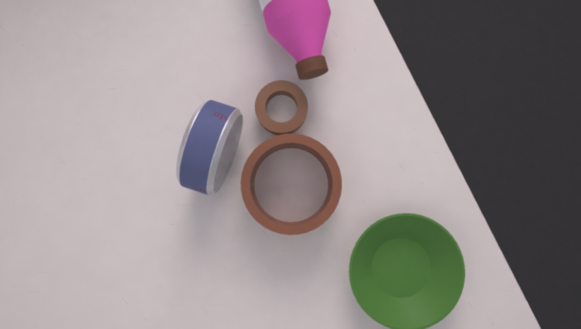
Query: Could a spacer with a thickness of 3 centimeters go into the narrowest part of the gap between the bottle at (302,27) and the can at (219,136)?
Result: Yes.
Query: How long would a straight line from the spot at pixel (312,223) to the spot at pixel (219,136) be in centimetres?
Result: ~11 centimeters.
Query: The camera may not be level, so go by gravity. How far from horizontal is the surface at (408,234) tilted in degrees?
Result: ~40 degrees.
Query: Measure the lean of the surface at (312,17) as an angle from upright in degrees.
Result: ~55 degrees.
